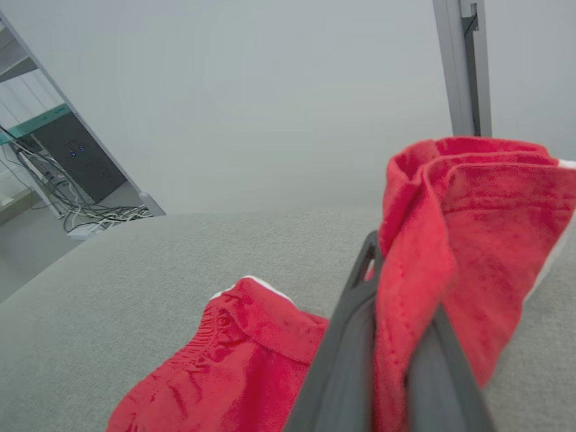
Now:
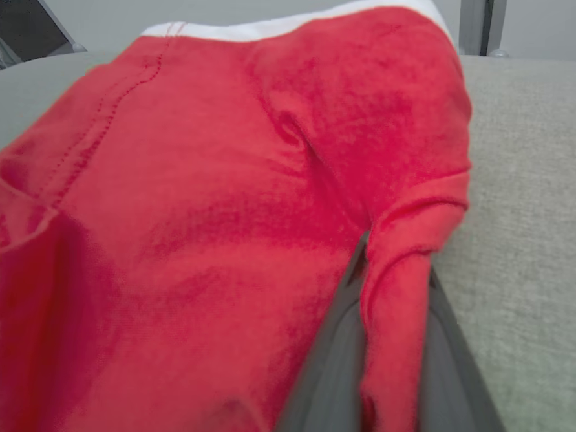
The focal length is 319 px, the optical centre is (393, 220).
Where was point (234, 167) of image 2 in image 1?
[296, 370]
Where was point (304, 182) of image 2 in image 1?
hidden
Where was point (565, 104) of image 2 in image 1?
hidden
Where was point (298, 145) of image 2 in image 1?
hidden
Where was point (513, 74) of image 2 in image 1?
hidden
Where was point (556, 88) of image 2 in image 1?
hidden
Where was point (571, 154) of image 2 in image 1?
[539, 320]
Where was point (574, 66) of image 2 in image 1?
hidden
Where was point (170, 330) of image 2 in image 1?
out of view
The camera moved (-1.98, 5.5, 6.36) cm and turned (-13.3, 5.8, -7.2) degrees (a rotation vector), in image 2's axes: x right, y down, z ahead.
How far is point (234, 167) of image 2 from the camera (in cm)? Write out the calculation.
Same point in image 1: (296, 370)
Lens distortion: small
Without the rotation = (296, 370) rotated by (13.3, -5.8, 7.2) degrees = (255, 277)
Parallax in y = 277 - 167 = 110 px
Pixels from centre = 277 - 220 = 57 px
Depth = (focal length × move down - pixels from centre × move ahead) / parallax = (319 × 5.5 - 57 × 6.36) / 110 = (1754.5 - 362.52) / 110 = 1391.98 / 110 = 12.7 cm
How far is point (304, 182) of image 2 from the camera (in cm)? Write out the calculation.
Same point in image 1: hidden, so can't triangulate
Depth by eye ≈ 12.4 cm
